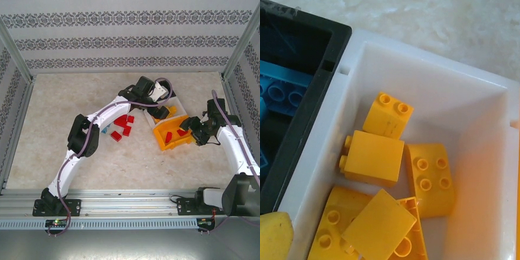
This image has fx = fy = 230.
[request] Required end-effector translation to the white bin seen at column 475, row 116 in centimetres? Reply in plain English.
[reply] For the tool tip to get to the white bin seen at column 475, row 116, move it 5.5 cm to the right, 0.7 cm up and 11.0 cm forward.
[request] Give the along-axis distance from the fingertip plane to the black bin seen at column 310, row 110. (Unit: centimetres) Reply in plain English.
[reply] The along-axis distance from the fingertips to the black bin seen at column 310, row 110 works out to 4.9 cm.
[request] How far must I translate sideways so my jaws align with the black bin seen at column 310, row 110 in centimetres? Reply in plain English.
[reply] The left/right displacement of the black bin seen at column 310, row 110 relative to the tool tip is 5.3 cm to the left.
